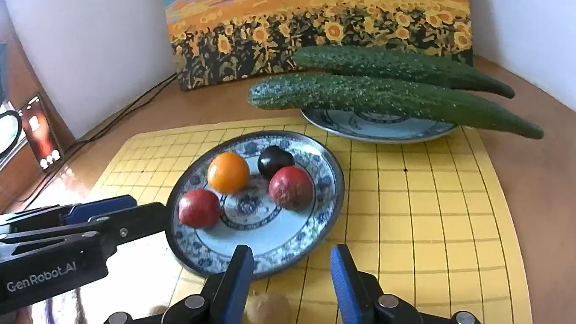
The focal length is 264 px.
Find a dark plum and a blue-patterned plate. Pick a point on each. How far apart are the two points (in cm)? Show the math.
Dark plum: at (275, 161), depth ≈ 20.6 cm
Blue-patterned plate: at (329, 175), depth ≈ 20.5 cm
Difference across the image ≈ 4.4 cm
Depth difference = 20.6 - 20.5 = 0.1 cm
Distance = sqrt(difference across the image^2 + depth difference^2) = sqrt(4.4^2 + 0.1^2) = 4.4 cm
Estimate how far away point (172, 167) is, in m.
0.27
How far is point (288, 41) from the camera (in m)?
0.35
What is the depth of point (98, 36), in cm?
35.5
